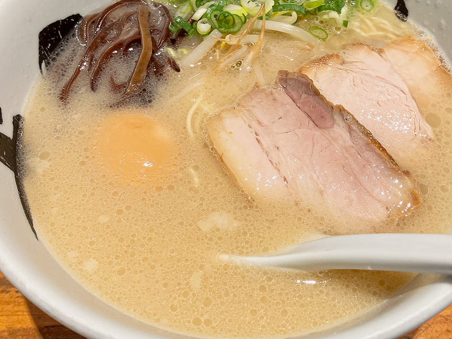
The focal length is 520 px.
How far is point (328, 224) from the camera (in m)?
0.173
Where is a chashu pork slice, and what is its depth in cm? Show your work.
Pixel: (311, 156)
Endpoints: (223, 110), (410, 210)
Span in the image = √((410 - 223)² + (210 - 110)²) = 212 px
Real span ≈ 7.4 cm
Distance = focal length · real span / span in the image = 520 · 7.4 / 212 = 18.2 cm
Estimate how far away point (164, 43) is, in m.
0.216
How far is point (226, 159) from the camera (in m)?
0.185
